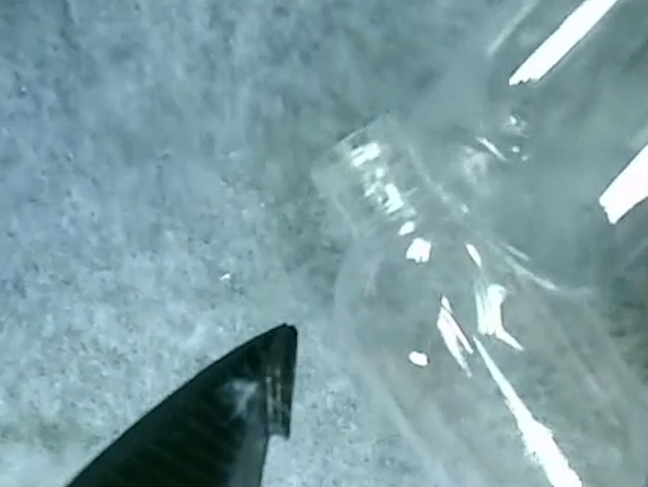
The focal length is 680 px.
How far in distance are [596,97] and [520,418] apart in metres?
0.073

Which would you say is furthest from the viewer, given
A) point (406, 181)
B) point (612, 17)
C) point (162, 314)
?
point (162, 314)

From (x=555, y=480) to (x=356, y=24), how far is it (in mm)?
111

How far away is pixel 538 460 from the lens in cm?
15.5

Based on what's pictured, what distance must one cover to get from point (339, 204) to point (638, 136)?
0.057 m

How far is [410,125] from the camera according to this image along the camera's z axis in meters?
0.127

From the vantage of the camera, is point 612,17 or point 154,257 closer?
point 612,17

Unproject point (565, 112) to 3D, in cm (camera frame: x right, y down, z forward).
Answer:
(4.4, -2.4, 12.0)

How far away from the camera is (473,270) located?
137 mm

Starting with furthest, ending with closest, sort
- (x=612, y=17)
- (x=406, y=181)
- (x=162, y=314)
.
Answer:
(x=162, y=314) → (x=406, y=181) → (x=612, y=17)

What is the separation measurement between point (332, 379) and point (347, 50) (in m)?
0.075

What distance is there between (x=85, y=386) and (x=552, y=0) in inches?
5.41

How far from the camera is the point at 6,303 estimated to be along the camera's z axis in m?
0.164

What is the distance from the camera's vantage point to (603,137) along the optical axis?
0.121 m

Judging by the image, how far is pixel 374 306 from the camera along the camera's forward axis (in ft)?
0.479

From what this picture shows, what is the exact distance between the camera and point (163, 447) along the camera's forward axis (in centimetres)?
9.5

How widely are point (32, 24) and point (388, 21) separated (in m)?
0.068

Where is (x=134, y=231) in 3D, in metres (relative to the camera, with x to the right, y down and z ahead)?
(-0.041, -0.003, 0.149)

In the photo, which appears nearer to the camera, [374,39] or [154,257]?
[374,39]

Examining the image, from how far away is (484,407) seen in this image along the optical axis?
0.152 metres

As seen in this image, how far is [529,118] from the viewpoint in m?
0.122

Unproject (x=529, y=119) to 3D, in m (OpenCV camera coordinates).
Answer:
(0.038, -0.023, 0.122)

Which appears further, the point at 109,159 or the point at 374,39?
the point at 109,159
